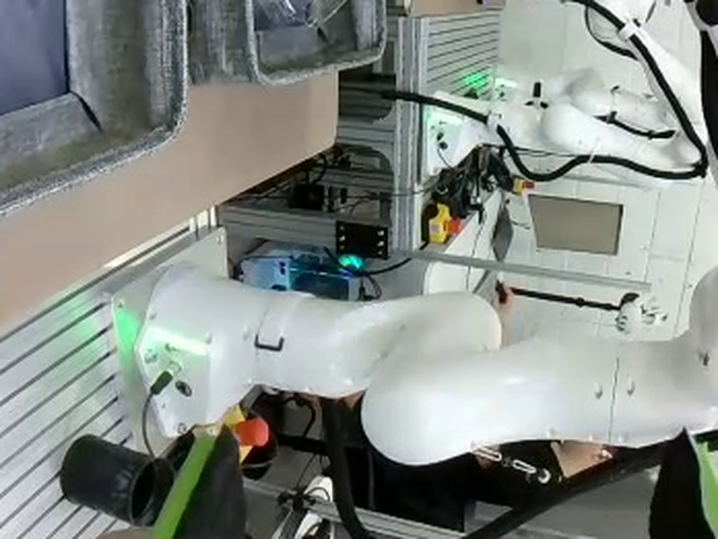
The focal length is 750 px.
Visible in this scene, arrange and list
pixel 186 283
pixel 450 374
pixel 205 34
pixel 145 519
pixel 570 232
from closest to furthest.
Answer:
pixel 205 34 → pixel 450 374 → pixel 145 519 → pixel 186 283 → pixel 570 232

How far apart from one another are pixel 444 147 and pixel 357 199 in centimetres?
52.7

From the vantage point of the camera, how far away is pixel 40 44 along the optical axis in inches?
17.64

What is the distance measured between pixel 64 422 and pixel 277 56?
0.438m

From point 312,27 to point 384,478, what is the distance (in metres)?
2.020

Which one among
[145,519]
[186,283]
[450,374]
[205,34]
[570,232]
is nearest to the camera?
[205,34]

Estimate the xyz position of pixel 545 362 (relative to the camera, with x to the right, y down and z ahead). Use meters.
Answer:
(0.173, 0.087, 0.679)

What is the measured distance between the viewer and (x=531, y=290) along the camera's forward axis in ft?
10.166

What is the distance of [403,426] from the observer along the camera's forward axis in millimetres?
694

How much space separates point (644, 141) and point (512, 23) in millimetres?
1350

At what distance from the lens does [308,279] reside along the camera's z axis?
2.607m

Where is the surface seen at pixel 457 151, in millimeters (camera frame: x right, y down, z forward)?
(248, -300, 1887)

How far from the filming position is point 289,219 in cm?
203.6

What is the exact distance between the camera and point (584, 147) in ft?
5.934

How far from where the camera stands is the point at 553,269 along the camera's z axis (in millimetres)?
3065

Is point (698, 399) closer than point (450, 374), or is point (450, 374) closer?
point (698, 399)

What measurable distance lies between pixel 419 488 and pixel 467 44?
1483mm

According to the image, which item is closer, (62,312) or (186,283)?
(62,312)

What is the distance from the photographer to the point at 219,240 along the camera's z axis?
38.54 inches

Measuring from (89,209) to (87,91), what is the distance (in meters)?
0.091

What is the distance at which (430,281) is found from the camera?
1.918 metres

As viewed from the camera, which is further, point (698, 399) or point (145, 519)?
point (145, 519)

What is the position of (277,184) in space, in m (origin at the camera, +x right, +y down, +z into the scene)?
(-0.252, -0.260, 2.296)
